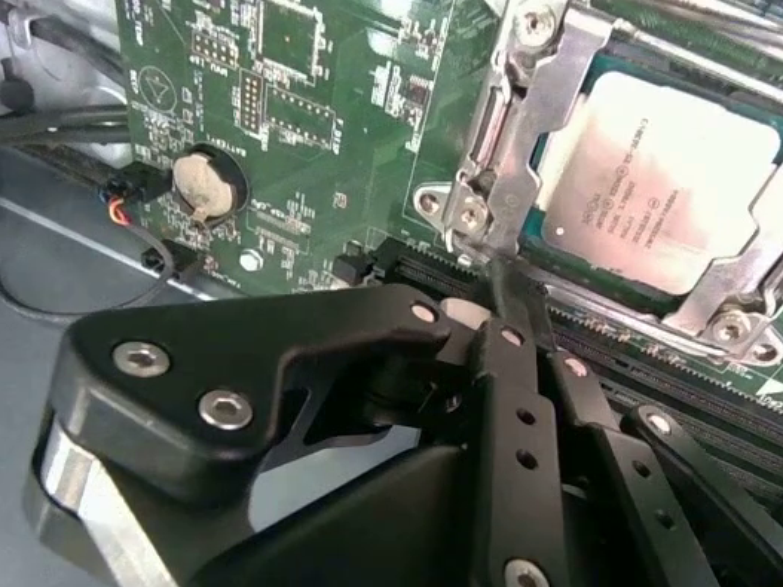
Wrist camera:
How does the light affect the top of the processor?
It makes it shiny, with a bright glare
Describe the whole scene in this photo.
A black robotic gripper reaches over a green computer circuit board. A metal-topped processor sits in a silver retention frame at the upper right, with long black slots beside it. A round coin battery and some dark cables are on the left, next to a grey surface.
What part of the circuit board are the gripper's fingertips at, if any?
The black memory slots
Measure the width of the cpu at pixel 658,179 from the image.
4 cm.
